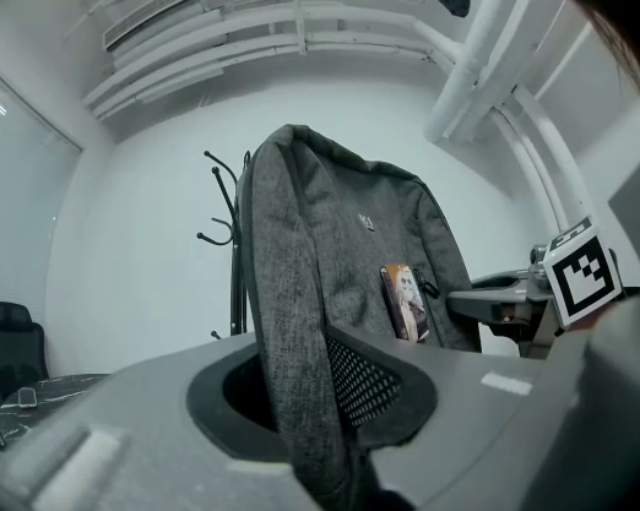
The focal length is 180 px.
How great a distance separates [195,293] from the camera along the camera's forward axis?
788 millimetres

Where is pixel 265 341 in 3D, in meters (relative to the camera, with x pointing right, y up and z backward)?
(-0.025, -0.041, -0.081)

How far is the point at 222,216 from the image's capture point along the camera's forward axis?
87.7 centimetres

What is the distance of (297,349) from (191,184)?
4.054ft

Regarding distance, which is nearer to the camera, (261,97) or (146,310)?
(146,310)

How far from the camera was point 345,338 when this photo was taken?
92mm

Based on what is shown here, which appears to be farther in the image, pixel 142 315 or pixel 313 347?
pixel 142 315

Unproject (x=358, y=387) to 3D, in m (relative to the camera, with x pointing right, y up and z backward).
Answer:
(0.019, -0.064, -0.079)

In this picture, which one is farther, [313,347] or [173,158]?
[173,158]

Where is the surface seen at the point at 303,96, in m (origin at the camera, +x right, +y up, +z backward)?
(-0.108, 1.190, -1.091)

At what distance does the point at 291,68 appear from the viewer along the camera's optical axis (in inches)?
47.14

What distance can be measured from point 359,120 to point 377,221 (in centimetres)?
118.8

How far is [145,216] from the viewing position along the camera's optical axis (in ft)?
2.913

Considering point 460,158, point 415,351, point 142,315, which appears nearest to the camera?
point 415,351

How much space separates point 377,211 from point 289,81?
169.3 cm

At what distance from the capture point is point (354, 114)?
103.8cm

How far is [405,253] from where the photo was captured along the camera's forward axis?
0.222m

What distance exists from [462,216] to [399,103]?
0.963 meters

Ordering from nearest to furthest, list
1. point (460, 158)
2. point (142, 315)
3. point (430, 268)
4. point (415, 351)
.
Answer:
point (415, 351)
point (430, 268)
point (142, 315)
point (460, 158)

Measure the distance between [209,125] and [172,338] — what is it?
1.441 meters

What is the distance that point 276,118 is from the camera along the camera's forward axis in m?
1.036

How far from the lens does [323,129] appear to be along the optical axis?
1006 mm

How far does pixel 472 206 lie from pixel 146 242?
194.5cm
